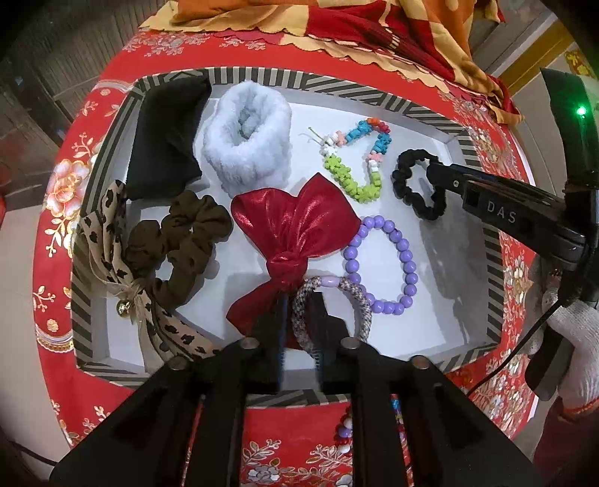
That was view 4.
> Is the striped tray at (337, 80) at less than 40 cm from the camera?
Yes
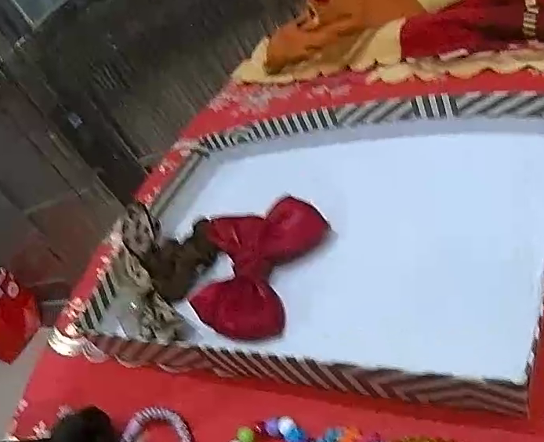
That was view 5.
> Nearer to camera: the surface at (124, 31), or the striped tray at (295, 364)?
Comparing how far the surface at (124, 31) and the striped tray at (295, 364) are from the camera, the nearer is the striped tray at (295, 364).
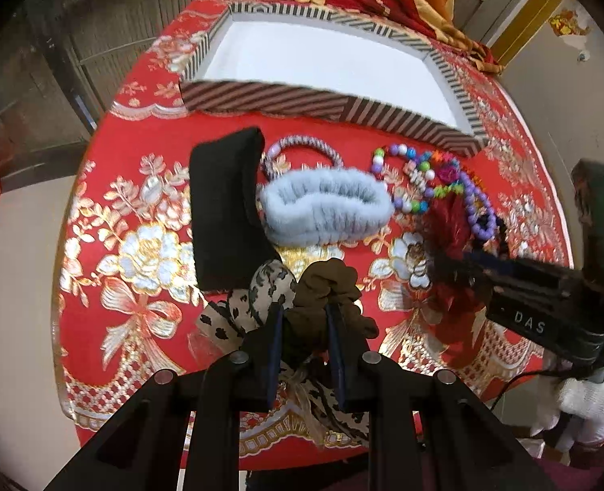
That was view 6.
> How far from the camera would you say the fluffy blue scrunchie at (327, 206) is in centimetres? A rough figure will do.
Relative to the camera, the fluffy blue scrunchie at (327, 206) sits at a depth of 14 cm.
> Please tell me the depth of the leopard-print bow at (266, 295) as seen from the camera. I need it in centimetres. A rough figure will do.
The z-distance from the camera to the leopard-print bow at (266, 295) is 12 cm.
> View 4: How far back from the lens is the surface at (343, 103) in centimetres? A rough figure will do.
The depth at the surface at (343, 103) is 18 cm.
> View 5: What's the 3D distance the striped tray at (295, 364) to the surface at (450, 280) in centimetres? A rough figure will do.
The vector from the striped tray at (295, 364) to the surface at (450, 280) has a length of 10 cm.
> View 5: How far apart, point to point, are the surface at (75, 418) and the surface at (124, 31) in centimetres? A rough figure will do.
Going straight from the surface at (75, 418) to the surface at (124, 31) covers 95 cm.
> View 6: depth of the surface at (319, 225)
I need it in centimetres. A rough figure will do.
From the lens, the surface at (319, 225) is about 14 cm away.
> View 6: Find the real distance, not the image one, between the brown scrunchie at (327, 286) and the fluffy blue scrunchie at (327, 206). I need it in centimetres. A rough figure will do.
The fluffy blue scrunchie at (327, 206) lies at a distance from the brown scrunchie at (327, 286) of about 5 cm.
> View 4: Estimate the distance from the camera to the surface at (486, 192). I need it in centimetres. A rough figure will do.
Measured from the camera, the surface at (486, 192) is 9 cm away.
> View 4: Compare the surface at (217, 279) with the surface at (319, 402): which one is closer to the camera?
Between the surface at (217, 279) and the surface at (319, 402), the one more in the foreground is the surface at (319, 402).
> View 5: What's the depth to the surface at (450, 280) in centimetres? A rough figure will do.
From where the picture was taken, the surface at (450, 280) is about 26 cm away.
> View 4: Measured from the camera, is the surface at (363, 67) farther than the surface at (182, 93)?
Yes
